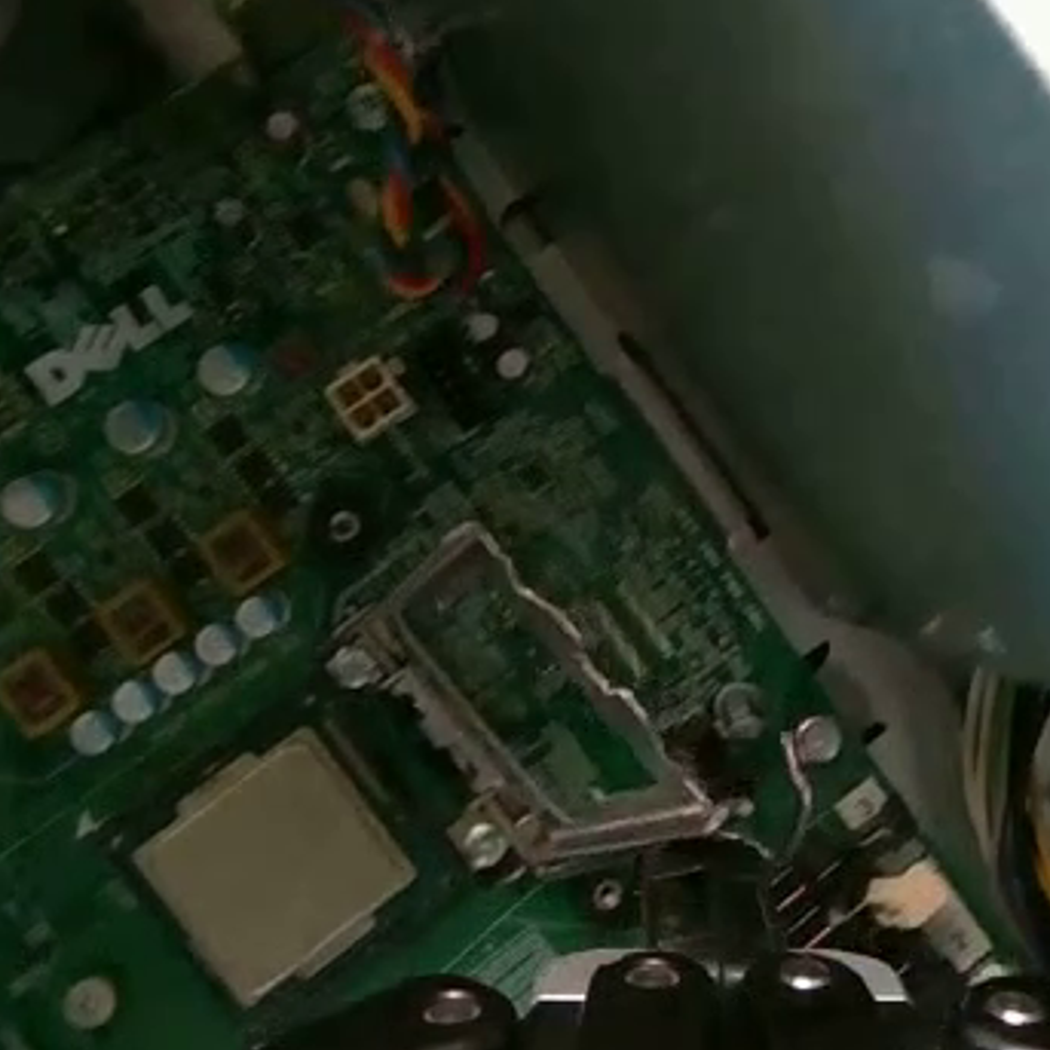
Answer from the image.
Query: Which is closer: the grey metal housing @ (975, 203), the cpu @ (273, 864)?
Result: The grey metal housing
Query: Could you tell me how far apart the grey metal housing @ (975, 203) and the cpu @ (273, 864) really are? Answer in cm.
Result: Approximately 15.6cm
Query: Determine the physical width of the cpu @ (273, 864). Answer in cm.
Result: Approximately 3.4cm
